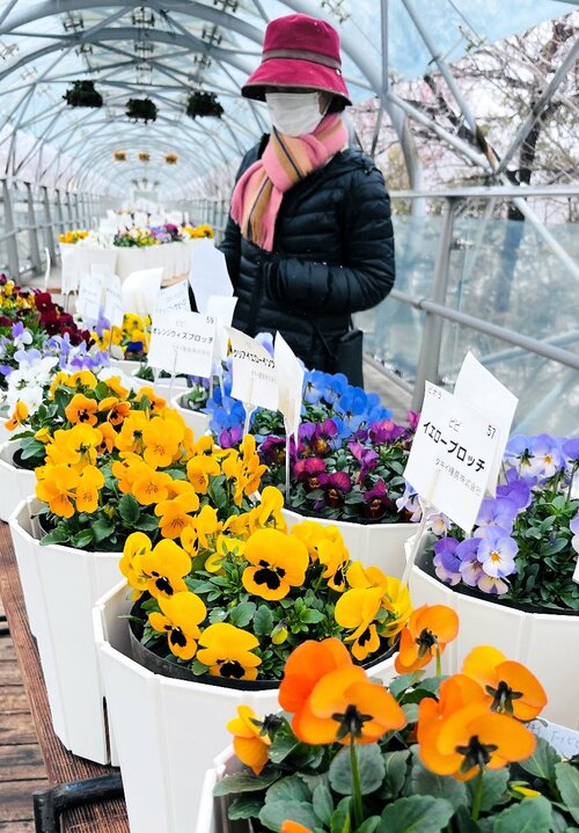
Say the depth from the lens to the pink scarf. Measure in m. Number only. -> 2.83
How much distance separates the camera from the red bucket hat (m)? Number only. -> 2.69
